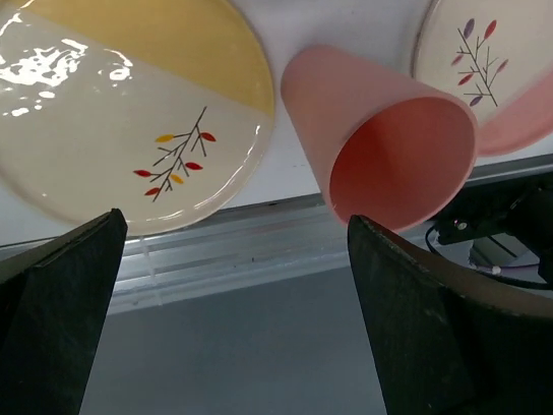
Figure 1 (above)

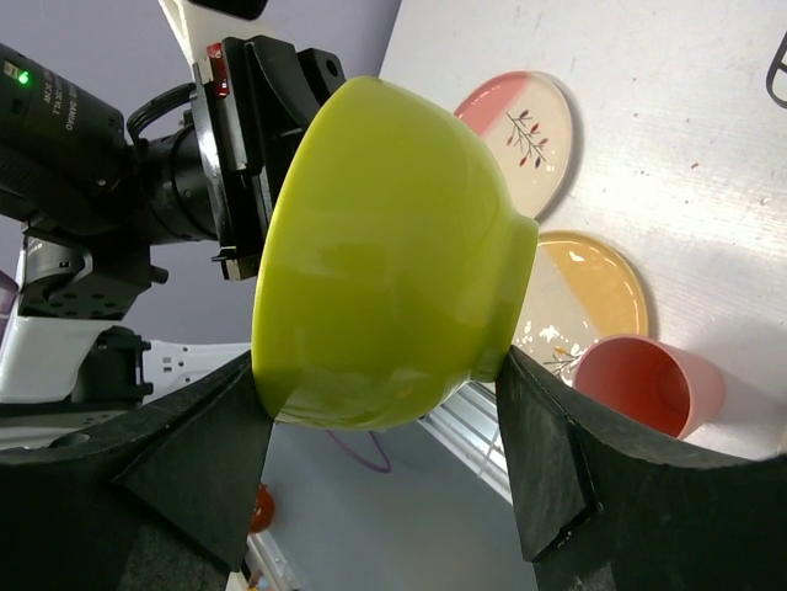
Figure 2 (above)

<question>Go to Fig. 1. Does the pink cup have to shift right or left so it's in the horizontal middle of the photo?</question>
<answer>Left</answer>
